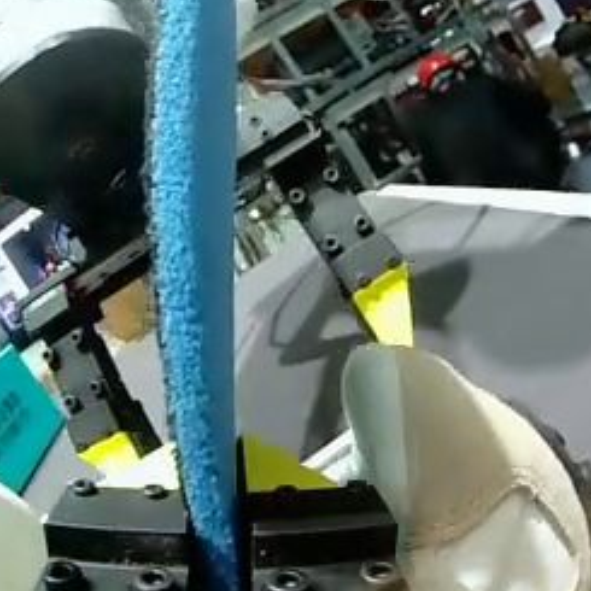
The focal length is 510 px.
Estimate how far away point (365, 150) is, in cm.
241.2
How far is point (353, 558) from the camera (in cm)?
7.5
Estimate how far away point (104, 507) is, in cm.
8.3
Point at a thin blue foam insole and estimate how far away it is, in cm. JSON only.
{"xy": [194, 112], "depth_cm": 7.1}
